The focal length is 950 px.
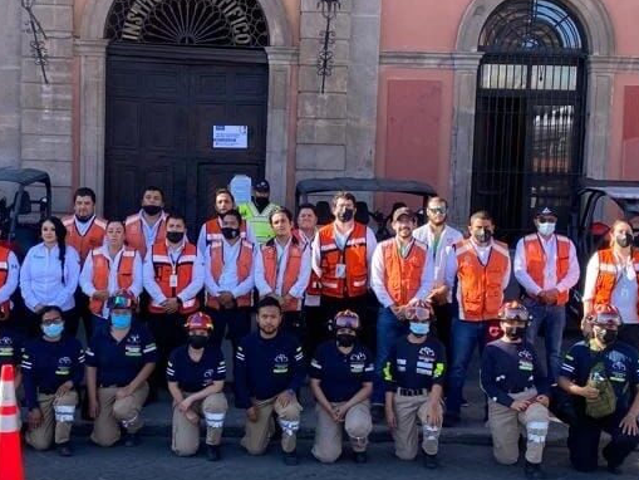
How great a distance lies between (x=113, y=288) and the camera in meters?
8.24

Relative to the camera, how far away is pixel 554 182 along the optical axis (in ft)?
45.7

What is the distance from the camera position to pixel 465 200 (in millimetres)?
13481

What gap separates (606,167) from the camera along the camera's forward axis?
13.6m

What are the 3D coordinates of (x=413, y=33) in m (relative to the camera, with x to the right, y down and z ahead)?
(1.32, -2.89, 13.27)

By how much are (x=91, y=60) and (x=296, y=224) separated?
512cm

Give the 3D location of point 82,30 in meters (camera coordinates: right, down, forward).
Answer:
(-3.25, -2.87, 12.80)

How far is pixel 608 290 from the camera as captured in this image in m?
8.45

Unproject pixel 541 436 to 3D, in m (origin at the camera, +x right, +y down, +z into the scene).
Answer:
(1.63, 1.44, 7.09)

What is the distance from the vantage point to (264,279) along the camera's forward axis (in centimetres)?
842

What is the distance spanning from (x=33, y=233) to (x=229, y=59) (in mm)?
4446

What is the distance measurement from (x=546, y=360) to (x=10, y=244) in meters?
5.23

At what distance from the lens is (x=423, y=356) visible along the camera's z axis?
24.8ft

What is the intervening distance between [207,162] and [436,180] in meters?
3.24

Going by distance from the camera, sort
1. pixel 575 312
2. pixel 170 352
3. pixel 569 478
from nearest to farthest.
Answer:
pixel 569 478, pixel 170 352, pixel 575 312

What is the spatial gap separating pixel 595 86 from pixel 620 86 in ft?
1.16

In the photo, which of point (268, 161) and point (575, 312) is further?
point (268, 161)

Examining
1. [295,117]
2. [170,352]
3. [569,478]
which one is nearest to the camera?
[569,478]

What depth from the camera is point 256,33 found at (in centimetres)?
1330

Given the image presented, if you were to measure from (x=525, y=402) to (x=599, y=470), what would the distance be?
2.45 ft

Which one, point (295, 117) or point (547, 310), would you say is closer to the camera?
point (547, 310)

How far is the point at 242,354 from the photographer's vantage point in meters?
7.56
